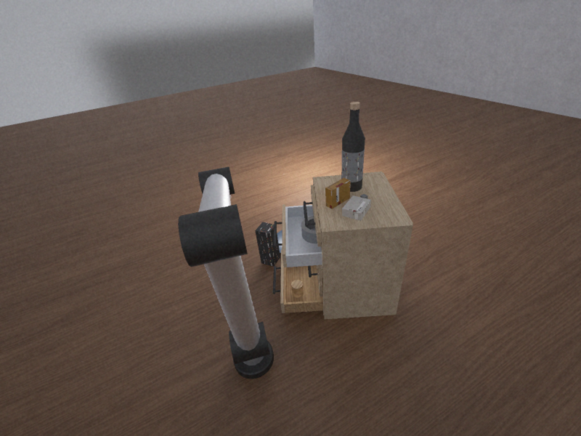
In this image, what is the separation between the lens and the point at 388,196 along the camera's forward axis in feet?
3.42

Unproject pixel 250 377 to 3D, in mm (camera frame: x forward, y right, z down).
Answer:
(986, -130, 524)

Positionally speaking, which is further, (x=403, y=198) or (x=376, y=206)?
(x=403, y=198)

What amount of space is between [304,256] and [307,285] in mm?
316

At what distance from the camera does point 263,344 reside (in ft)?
3.10

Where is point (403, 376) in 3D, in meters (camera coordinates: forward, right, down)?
(0.963, 0.362, 0.507)

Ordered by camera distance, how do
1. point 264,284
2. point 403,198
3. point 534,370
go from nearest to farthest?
1. point 534,370
2. point 264,284
3. point 403,198

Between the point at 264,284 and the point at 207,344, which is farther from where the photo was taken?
the point at 264,284

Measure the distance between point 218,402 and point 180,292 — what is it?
529 mm

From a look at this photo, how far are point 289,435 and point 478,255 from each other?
1096 mm

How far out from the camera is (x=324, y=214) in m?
0.98

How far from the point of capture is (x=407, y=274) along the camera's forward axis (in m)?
1.31

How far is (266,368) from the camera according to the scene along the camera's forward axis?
0.99 m

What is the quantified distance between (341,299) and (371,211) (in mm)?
344

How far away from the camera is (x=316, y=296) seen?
1225 mm

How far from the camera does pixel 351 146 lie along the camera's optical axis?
987 millimetres

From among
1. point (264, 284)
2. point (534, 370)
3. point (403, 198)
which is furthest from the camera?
point (403, 198)

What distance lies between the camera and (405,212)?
37.69 inches

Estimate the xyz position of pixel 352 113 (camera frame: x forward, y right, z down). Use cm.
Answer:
(94.9, 19.6, -33.0)

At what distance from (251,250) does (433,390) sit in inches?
37.42

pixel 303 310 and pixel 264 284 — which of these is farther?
pixel 264 284

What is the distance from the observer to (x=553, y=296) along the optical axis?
1.16 metres

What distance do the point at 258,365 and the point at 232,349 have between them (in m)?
0.13
